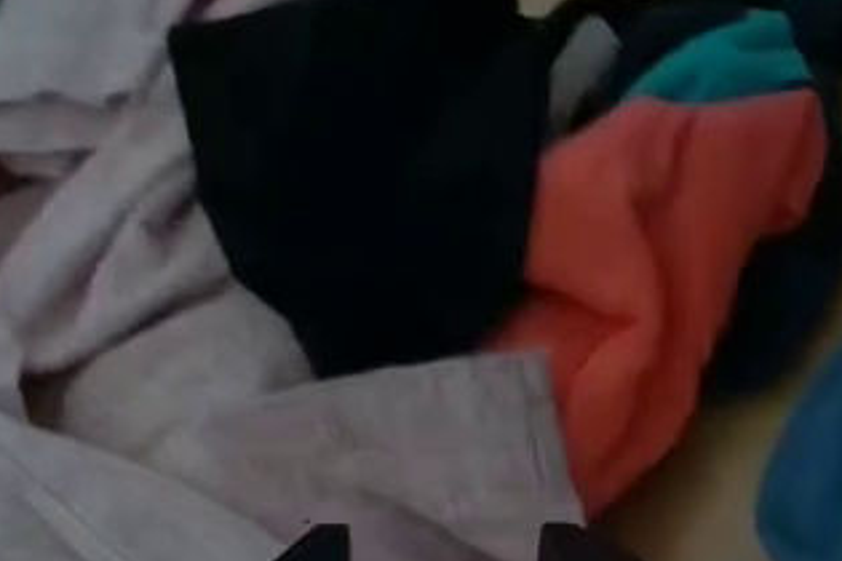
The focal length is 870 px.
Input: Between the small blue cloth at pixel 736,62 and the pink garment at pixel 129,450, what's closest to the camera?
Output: small blue cloth
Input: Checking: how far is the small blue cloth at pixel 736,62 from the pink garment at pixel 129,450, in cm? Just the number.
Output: 19.8
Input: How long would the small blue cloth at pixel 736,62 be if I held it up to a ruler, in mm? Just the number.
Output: 39
